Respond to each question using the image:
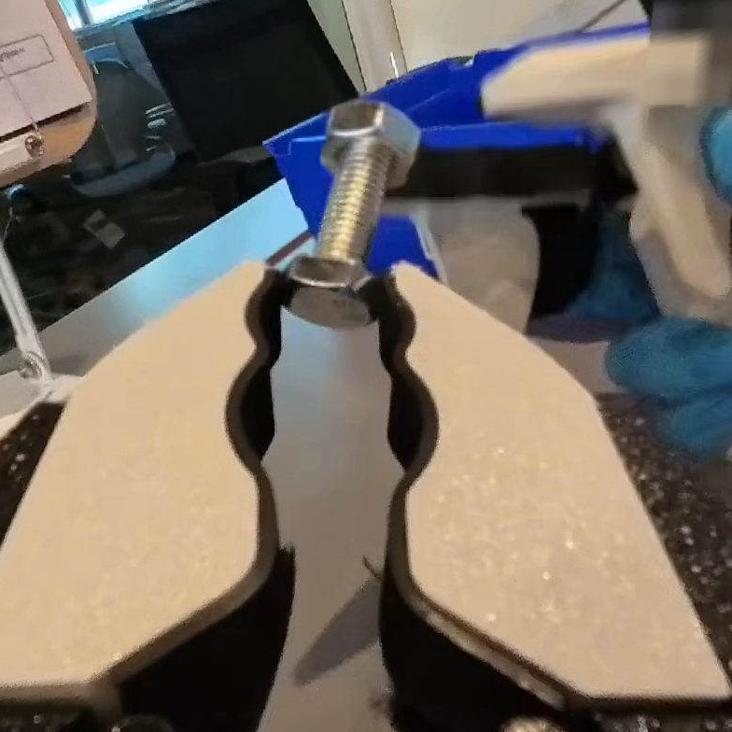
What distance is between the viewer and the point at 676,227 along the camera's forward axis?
162mm

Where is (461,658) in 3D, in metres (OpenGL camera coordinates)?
(0.009, -0.026, -0.070)

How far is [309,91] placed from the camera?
1.782m

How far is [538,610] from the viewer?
0.072m

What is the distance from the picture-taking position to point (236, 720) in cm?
23.8

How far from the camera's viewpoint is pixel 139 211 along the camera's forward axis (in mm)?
3592

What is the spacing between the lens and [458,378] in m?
0.100

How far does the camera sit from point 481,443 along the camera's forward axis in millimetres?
90

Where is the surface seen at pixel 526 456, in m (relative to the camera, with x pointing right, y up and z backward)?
(0.018, -0.010, -0.089)

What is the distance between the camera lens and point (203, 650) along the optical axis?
0.224ft

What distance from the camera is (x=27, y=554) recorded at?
74mm
